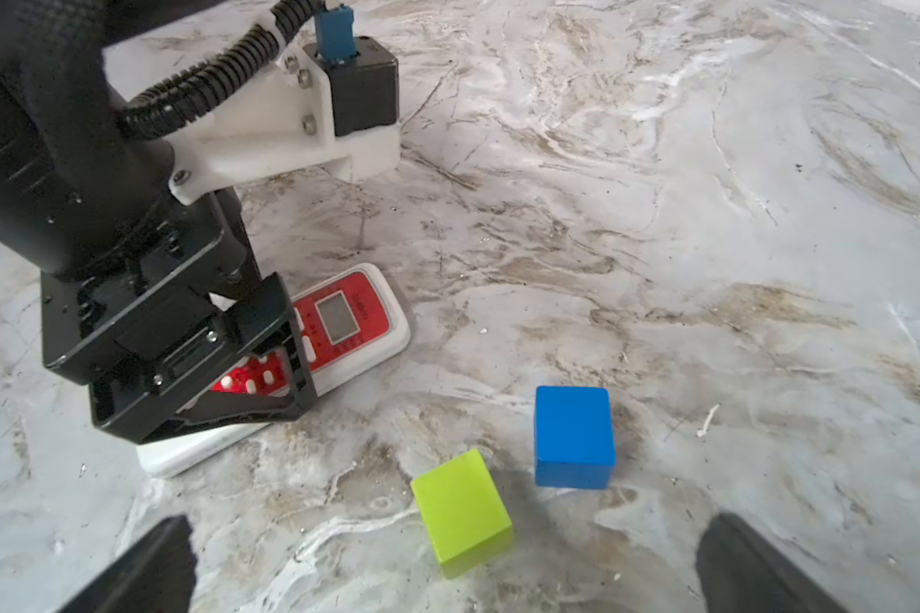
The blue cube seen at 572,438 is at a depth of 20.7 centimeters.
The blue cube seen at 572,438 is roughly 3.1 centimeters across.
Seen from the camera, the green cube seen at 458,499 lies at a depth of 19.7 centimeters.
